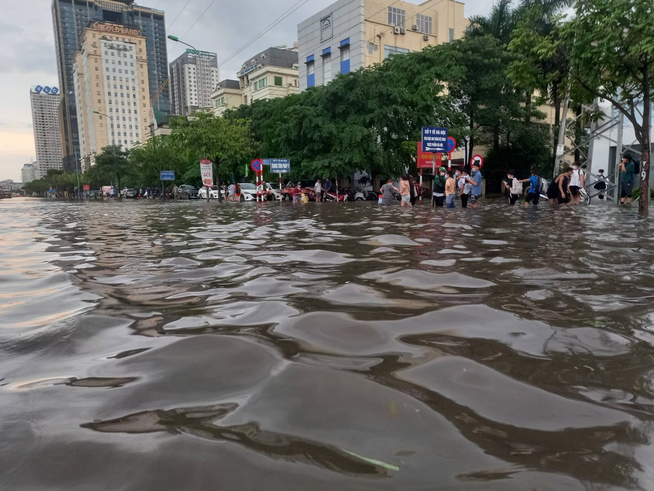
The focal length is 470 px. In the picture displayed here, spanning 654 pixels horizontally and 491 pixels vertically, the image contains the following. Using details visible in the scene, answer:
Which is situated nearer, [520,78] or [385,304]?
[385,304]

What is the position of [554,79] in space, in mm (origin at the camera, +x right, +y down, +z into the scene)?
(6466, -4717, 13352)

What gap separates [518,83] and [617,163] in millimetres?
7192

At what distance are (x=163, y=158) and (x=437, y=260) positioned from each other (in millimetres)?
49581

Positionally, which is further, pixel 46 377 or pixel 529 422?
pixel 46 377

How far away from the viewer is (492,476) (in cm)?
131

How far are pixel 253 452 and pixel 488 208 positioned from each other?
1577cm

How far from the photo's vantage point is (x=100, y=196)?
78.4 meters

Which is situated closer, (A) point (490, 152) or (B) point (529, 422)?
(B) point (529, 422)

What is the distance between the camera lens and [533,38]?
12688 mm

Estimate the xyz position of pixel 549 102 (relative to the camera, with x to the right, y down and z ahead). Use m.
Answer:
(17.73, -11.41, 37.47)

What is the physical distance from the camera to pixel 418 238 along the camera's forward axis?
720cm

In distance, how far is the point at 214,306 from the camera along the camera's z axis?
329 cm

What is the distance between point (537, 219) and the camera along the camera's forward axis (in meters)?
10.8

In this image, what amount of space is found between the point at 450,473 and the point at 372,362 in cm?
86

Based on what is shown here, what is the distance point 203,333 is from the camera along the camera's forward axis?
2.61 meters

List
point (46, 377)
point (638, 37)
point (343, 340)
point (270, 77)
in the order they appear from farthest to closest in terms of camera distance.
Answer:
point (270, 77) → point (638, 37) → point (343, 340) → point (46, 377)

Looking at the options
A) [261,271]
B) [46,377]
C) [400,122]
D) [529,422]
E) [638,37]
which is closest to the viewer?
[529,422]

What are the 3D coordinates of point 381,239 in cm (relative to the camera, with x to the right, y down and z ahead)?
(84, -10, 726)

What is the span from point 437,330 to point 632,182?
57.5ft

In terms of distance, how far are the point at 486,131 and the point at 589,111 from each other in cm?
1713

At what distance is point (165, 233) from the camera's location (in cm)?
915

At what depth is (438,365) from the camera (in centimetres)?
211
